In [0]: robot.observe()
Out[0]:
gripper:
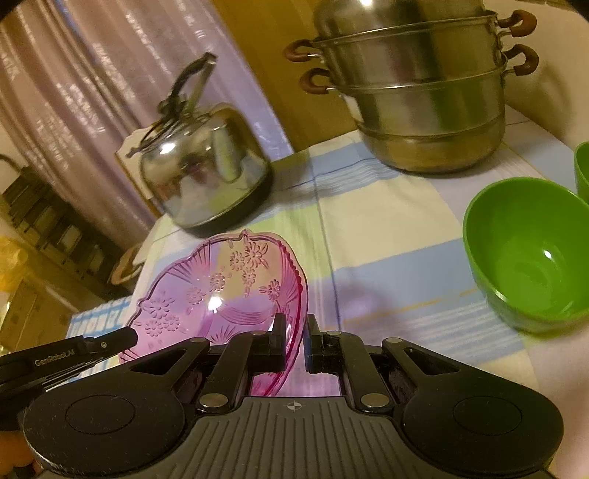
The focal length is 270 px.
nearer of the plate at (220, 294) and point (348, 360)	Point (348, 360).
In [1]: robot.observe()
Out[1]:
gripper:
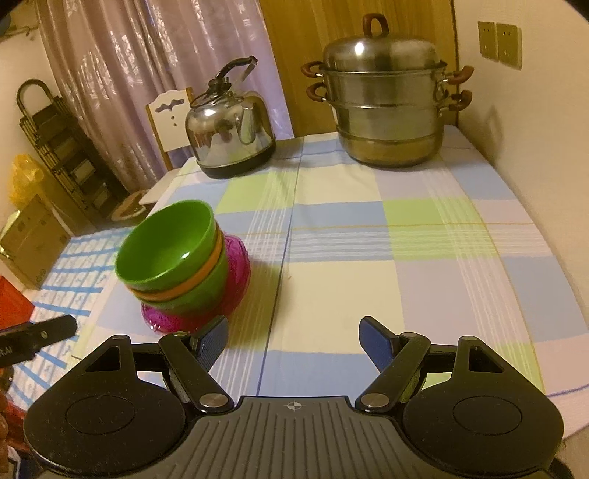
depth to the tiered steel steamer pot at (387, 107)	439 mm.
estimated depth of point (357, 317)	334 mm.
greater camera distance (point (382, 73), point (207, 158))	Point (207, 158).
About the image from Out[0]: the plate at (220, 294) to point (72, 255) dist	2123 mm.
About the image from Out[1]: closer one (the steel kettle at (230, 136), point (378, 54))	Point (378, 54).
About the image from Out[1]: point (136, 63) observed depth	1249 mm.
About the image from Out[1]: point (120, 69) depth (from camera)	1275 mm.
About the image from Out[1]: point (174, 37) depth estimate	1144 mm.
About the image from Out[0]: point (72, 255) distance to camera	1597 mm.
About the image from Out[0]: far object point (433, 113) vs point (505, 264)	Point (433, 113).
